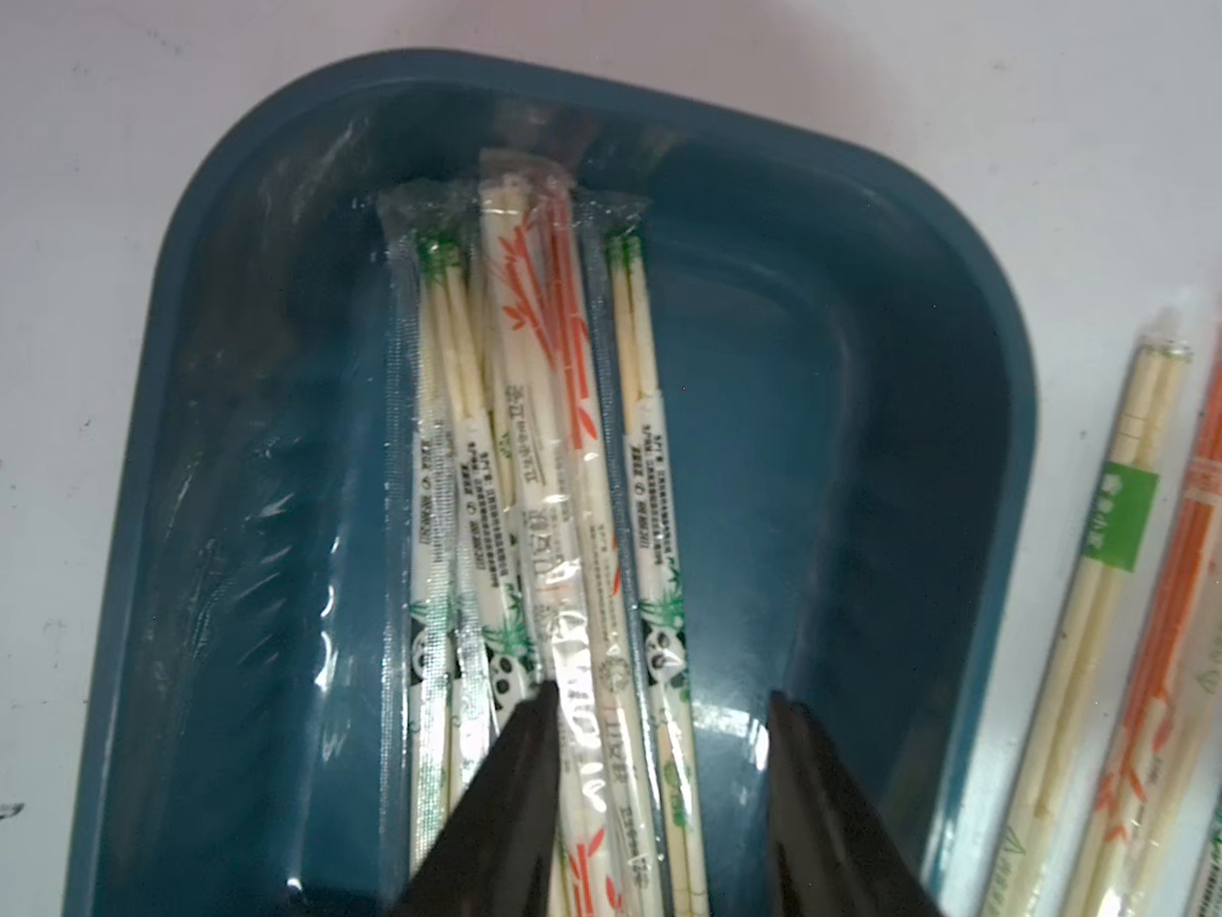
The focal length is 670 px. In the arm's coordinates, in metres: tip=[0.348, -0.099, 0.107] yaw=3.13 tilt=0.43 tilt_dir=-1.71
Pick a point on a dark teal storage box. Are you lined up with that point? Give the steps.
Dark teal storage box: at (836, 315)
Where the gripper would land: (635, 540)
Offset right in the image ≈ 0.054 m
Offset up in the image ≈ 0.059 m
Image right, in the arm's axes = (cos(yaw), sin(yaw)) = (cos(3.13), sin(3.13)) = (-1.000, 0.012)
Image up, in the arm's axes = (-sin(yaw), cos(yaw)) = (-0.012, -1.000)
Move = offset right · image right + offset up · image up = 0.054 · (-1.000, 0.012) + 0.059 · (-0.012, -1.000) = (-0.055, -0.058) m
New position = tip + move = (0.348, -0.099) + (-0.055, -0.058) = (0.293, -0.157) m
Length of the move = √((-0.055)² + (-0.058)²) = 0.080 m
Lined up (within 0.02 m)? 0.080 ≥ 0.02, so no
